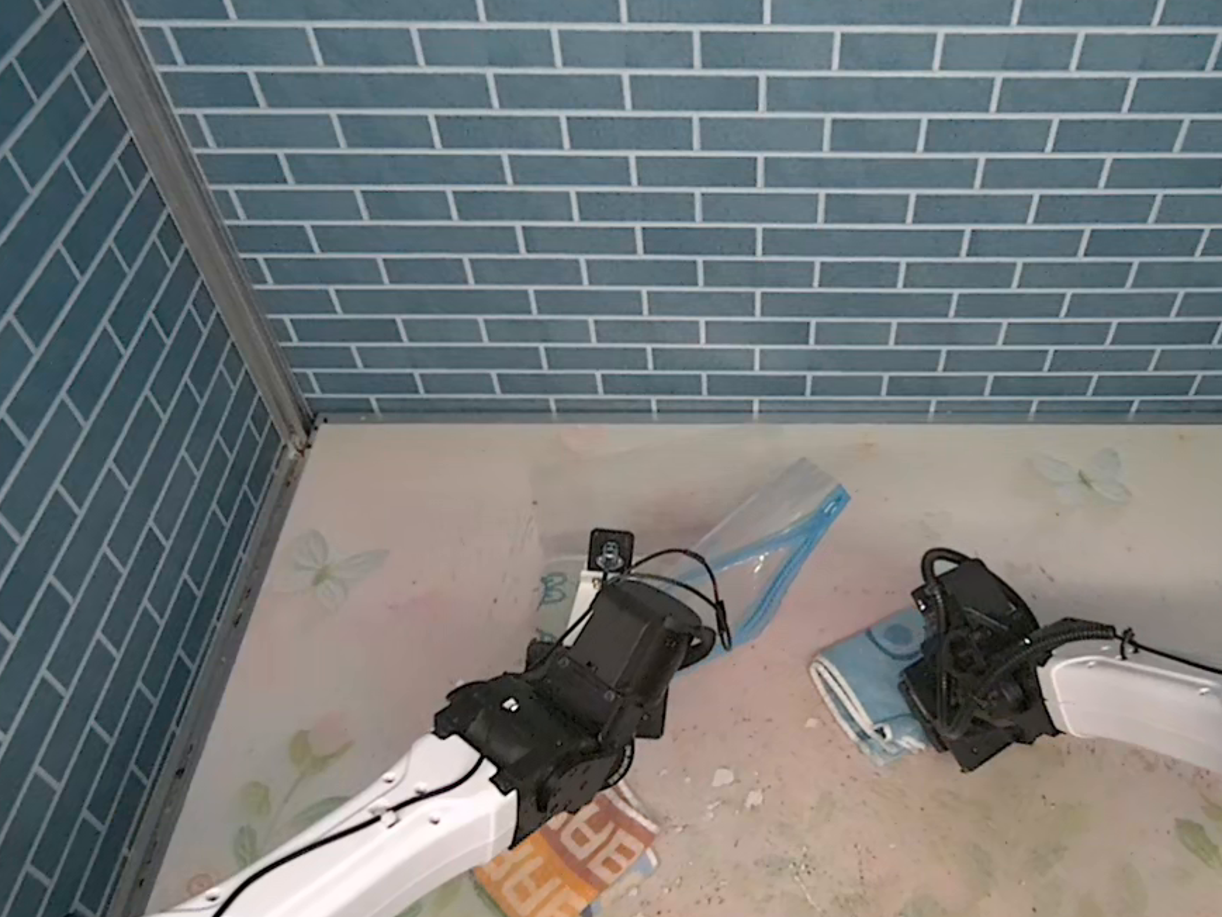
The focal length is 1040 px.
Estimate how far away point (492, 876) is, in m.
0.864
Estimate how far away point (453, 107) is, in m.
0.970
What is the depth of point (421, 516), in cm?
114.8
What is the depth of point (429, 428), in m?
1.242
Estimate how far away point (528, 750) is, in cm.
55.6
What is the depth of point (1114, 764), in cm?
95.9
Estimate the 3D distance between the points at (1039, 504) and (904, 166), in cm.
40.4
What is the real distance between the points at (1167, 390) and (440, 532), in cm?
86.7
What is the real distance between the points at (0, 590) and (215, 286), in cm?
43.1
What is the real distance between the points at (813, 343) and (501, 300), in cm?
35.2
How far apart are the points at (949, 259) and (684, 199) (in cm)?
28.9
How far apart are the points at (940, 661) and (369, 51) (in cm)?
74.1
